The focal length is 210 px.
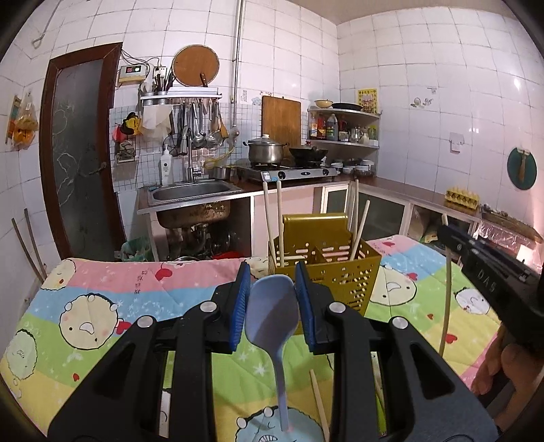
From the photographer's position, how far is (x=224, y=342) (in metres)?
0.060

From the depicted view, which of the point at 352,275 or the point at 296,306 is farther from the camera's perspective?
the point at 352,275

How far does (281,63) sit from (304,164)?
40.59 inches

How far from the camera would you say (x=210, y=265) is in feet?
1.441

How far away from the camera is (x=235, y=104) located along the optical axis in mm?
1472

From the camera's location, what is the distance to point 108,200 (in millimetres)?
1160

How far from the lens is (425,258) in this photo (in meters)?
0.439

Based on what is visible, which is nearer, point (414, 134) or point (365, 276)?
point (365, 276)

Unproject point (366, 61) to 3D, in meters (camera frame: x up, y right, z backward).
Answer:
(1.711, 1.038, -1.672)

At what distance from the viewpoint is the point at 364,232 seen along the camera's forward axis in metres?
1.626

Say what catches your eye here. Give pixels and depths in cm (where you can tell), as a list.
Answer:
- chopstick (448,289)
- pale blue spoon (272,316): 10.5 cm
- cloth (102,306): 27.0 cm

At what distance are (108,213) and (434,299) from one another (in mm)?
1752

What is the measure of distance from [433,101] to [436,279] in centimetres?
182.8

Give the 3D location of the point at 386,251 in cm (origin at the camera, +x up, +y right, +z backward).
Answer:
(-9.2, 30.5, -49.7)

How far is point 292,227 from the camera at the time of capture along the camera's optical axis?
0.308 metres

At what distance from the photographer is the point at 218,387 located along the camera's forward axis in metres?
0.190

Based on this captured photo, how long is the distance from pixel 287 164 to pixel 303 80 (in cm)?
97.7

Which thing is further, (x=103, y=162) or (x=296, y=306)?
(x=103, y=162)
